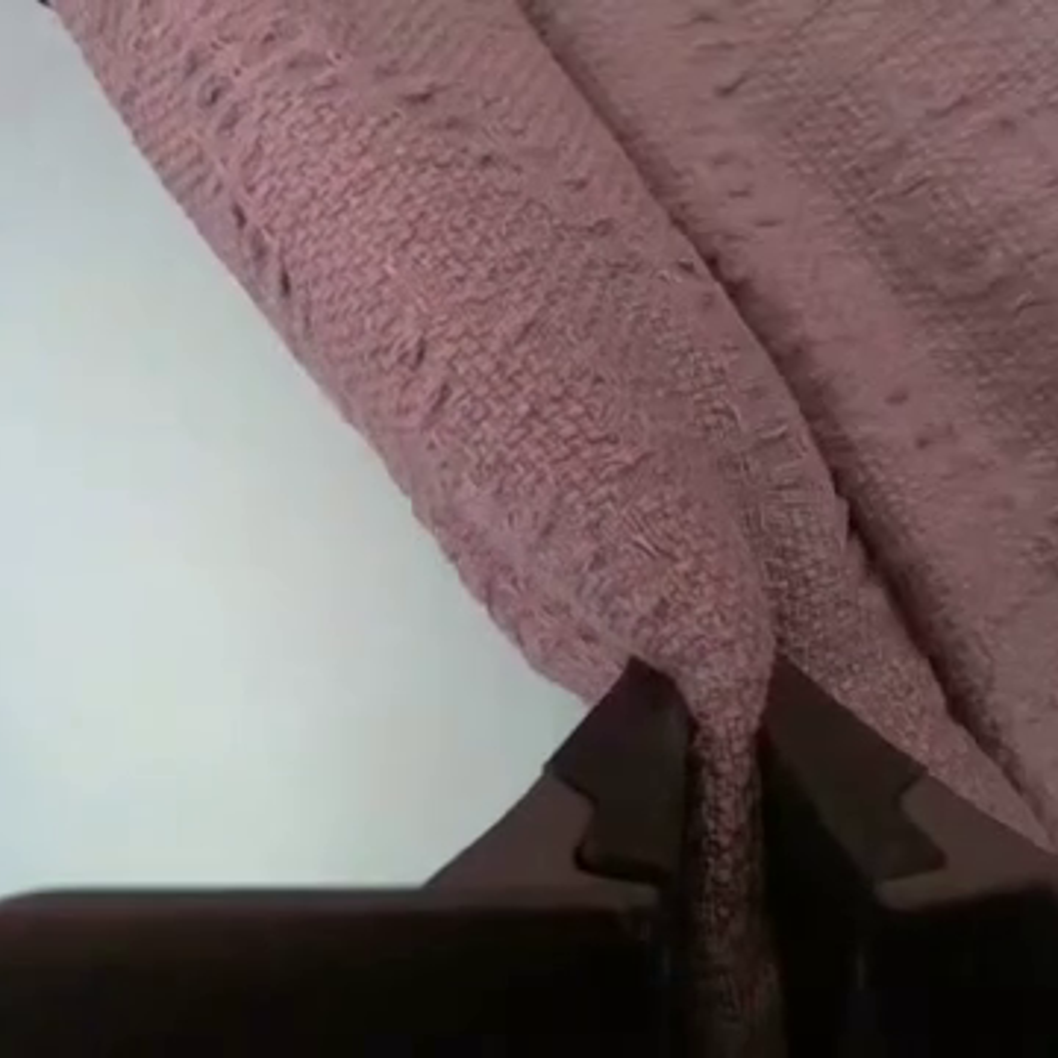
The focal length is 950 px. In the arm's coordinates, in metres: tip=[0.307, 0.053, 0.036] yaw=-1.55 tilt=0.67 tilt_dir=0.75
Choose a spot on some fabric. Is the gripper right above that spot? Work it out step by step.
Fabric: pixel (924, 342)
Spot straight below the gripper: (791, 684)
Error right in the picture ≈ 0.021 m
Error up in the picture ≈ 0.050 m
Picture right, in the arm's axes = (cos(yaw), sin(yaw)) = (cos(-1.55), sin(-1.55)) = (0.021, -1.000)
Picture up, in the arm's axes = (-sin(yaw), cos(yaw)) = (1.000, 0.021)
Move = error right * picture right + error up * picture up = 0.021 * (0.021, -1.000) + 0.050 * (1.000, 0.021) = (0.050, -0.020) m
Target = tip + move = (0.307, 0.053) + (0.050, -0.020) = (0.357, 0.033) m
Length of the move = sqrt(0.050^2 + (-0.020)^2) = 0.054 m
Lined up (within 0.02 m)? 0.054 >= 0.02, so no
